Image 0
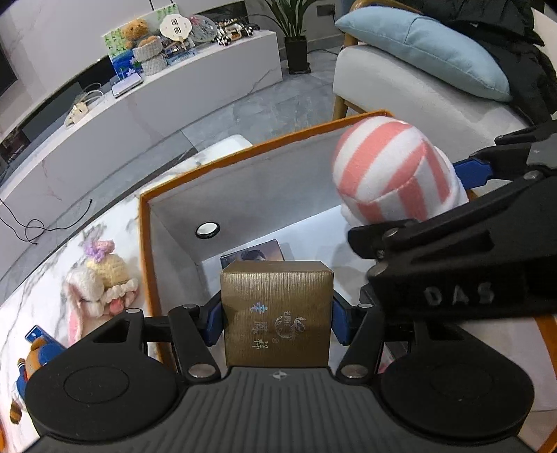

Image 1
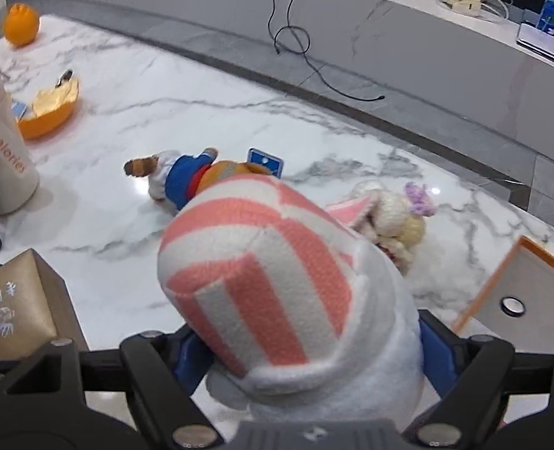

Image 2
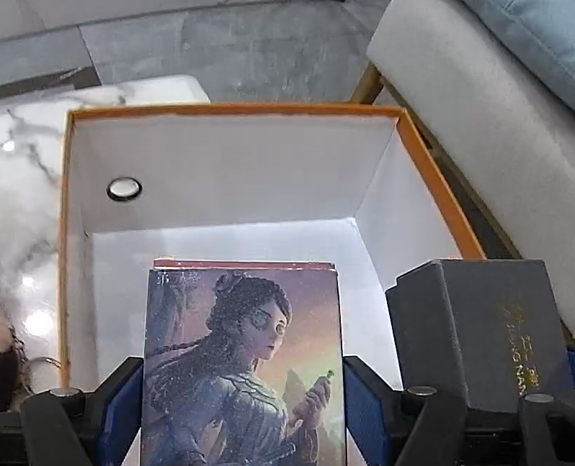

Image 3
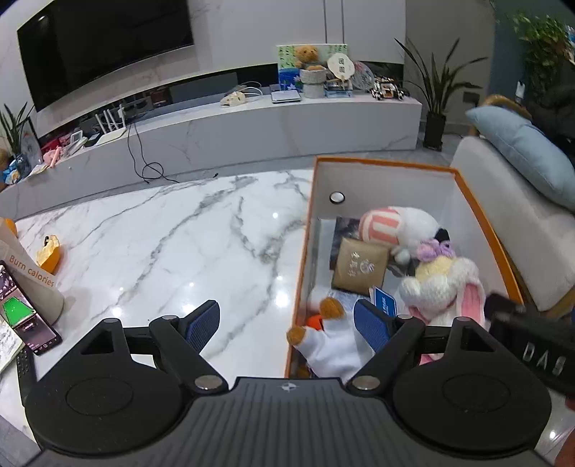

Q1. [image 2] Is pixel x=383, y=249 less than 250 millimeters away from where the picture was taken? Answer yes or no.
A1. No.

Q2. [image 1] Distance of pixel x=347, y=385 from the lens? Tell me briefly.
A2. The camera sees pixel x=347, y=385 at a depth of 97 millimeters.

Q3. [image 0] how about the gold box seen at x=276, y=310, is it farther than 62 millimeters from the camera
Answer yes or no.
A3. Yes.

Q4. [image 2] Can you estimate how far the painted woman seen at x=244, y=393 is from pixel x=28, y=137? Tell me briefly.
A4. From pixel x=28, y=137 to the painted woman seen at x=244, y=393 it is 372 millimeters.

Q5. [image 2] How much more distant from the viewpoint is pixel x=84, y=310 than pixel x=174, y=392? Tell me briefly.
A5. The difference in camera distance, pixel x=84, y=310 minus pixel x=174, y=392, is 153 millimeters.

